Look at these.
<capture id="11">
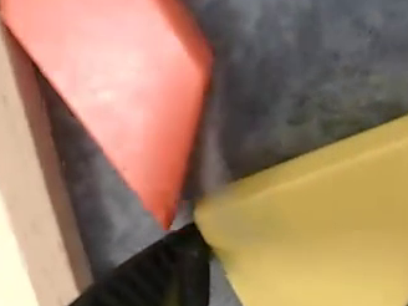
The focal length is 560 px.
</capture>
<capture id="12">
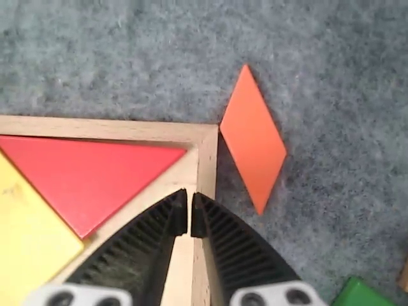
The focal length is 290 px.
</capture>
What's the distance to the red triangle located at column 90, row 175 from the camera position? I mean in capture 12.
14.3cm
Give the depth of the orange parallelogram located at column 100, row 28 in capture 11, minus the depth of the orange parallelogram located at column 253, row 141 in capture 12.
-5.4cm
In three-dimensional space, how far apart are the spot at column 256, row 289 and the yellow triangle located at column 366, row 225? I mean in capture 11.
2.8cm
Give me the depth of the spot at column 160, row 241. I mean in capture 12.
9.4cm
